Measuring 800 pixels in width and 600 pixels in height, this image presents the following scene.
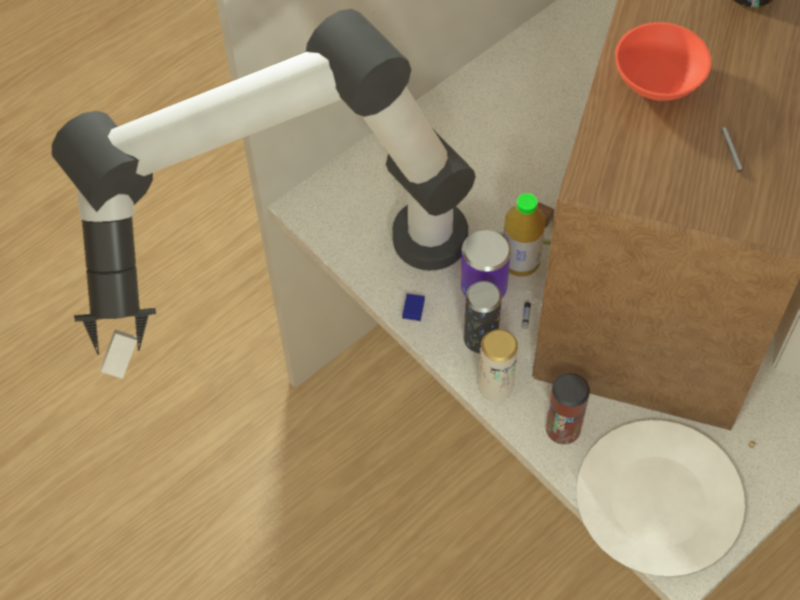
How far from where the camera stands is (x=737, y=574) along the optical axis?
8.412 ft

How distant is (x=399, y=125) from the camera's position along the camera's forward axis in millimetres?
1814

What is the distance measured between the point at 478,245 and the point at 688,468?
1.484 ft

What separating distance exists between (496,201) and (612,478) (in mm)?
517

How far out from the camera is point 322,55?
1689 millimetres

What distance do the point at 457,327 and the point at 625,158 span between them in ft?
1.674

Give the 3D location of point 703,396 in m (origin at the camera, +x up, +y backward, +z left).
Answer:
(-0.139, -1.950, -0.436)

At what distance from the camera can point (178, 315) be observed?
2.875 meters

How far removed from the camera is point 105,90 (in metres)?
3.192

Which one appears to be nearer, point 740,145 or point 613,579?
point 740,145

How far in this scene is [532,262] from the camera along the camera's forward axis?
83.68 inches

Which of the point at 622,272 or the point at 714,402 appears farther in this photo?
the point at 714,402

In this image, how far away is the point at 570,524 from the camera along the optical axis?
2621mm

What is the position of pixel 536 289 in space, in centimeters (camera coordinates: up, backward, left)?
(1.7, -214.2, -21.5)

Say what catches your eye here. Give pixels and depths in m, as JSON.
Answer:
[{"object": "can", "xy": [497, 364], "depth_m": 1.938}, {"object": "block", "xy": [413, 307], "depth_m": 2.112}]

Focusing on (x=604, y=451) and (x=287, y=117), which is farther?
(x=604, y=451)

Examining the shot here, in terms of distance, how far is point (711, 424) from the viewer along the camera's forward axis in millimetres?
2013

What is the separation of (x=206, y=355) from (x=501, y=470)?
25.93 inches
